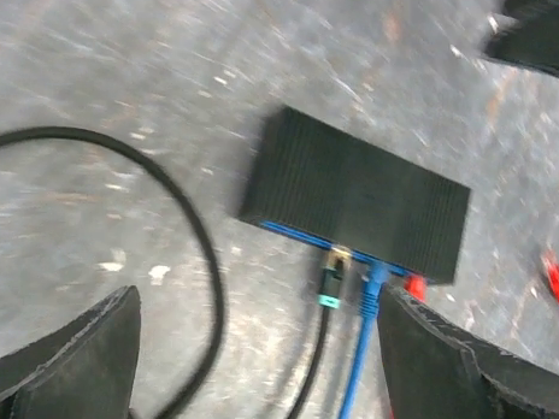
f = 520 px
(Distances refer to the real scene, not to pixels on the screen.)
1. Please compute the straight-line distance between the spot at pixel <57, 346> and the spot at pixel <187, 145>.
about 0.21 metres
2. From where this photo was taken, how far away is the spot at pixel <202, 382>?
about 0.28 metres
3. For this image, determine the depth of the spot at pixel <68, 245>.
about 0.26 metres
